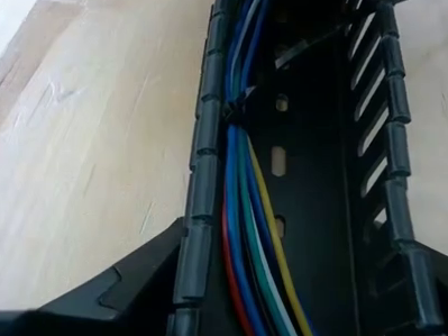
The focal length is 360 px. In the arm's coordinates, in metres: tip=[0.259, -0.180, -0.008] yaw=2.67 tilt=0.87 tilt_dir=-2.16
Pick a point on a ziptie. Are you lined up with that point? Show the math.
Ziptie: pixel (232, 114)
Spot straight below the gripper: (278, 236)
Error right in the picture ≈ -0.016 m
Error up in the picture ≈ 0.031 m
Picture right, in the arm's axes = (cos(yaw), sin(yaw)) = (cos(2.67), sin(2.67)) = (-0.891, 0.454)
Picture up, in the arm's axes = (-sin(yaw), cos(yaw)) = (-0.454, -0.891)
Move = error right × picture right + error up × picture up = -0.016 × (-0.891, 0.454) + 0.031 × (-0.454, -0.891) = (0.000, -0.035) m
Target = tip + move = (0.259, -0.180) + (0.000, -0.035) = (0.259, -0.215) m
Distance to move = √(0.000² + (-0.035)²) = 0.035 m
Lined up (within 0.02 m)? 0.035 ≥ 0.02, so no
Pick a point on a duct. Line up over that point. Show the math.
Duct: pixel (393, 192)
Spot straight below the gripper: (278, 236)
Error right in the picture ≈ 0.019 m
Error up in the picture ≈ 0.000 m
Picture right, in the arm's axes = (cos(yaw), sin(yaw)) = (cos(2.67), sin(2.67)) = (-0.891, 0.454)
Picture up, in the arm's axes = (-sin(yaw), cos(yaw)) = (-0.454, -0.891)
Move = error right × picture right + error up × picture up = 0.019 × (-0.891, 0.454) + 0.000 × (-0.454, -0.891) = (-0.017, 0.009) m
Target = tip + move = (0.259, -0.180) + (-0.017, 0.009) = (0.242, -0.171) m
Distance to move = √((-0.017)² + 0.009²) = 0.019 m
Lined up to begin with (within 0.02 m)? 0.019 < 0.02, so yes
